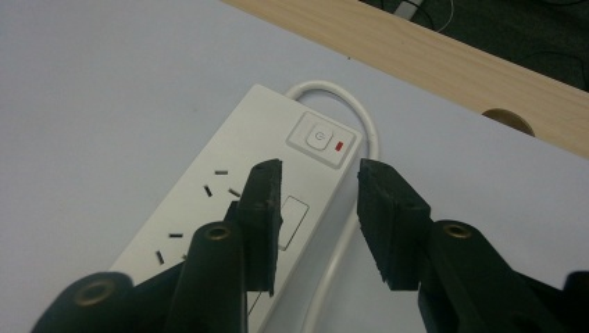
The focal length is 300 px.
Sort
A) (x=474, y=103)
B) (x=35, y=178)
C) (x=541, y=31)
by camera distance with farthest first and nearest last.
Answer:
(x=541, y=31), (x=474, y=103), (x=35, y=178)

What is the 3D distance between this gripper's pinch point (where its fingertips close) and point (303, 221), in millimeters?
64

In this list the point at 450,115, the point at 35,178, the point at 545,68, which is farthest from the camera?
the point at 545,68

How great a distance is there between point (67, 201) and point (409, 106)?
0.828 ft

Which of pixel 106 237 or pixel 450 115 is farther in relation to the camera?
pixel 450 115

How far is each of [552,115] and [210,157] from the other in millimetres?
294

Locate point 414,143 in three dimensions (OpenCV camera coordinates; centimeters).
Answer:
(8.9, -1.7, 22.3)

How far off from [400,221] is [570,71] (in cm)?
150.9

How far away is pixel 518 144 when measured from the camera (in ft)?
0.737

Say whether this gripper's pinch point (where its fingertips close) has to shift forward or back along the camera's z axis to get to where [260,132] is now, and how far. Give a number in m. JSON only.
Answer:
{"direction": "forward", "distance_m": 0.082}

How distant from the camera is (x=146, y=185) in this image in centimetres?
20.3

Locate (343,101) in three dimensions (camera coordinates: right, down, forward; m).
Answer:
(0.039, -0.050, 0.236)

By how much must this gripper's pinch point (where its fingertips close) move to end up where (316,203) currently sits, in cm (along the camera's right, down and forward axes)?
(0.4, 1.5, 6.4)

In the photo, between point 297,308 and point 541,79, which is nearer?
point 297,308

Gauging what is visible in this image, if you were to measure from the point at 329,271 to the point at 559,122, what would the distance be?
0.253 meters

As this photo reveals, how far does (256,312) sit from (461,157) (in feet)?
0.579

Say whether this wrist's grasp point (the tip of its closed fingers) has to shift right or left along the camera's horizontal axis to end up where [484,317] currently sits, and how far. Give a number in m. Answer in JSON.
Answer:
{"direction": "right", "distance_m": 0.021}

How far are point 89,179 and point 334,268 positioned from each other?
17.1 centimetres

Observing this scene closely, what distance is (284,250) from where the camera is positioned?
164 mm

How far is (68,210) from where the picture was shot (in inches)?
7.62

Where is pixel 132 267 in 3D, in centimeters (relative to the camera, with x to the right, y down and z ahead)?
(-8.5, 5.3, 15.8)

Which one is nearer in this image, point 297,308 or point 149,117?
point 297,308

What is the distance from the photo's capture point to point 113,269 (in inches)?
6.20

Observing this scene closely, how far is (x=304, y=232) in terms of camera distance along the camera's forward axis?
169mm

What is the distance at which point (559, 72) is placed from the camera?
3.686 feet

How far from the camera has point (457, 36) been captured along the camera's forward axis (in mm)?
1182

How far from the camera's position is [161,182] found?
20.4cm
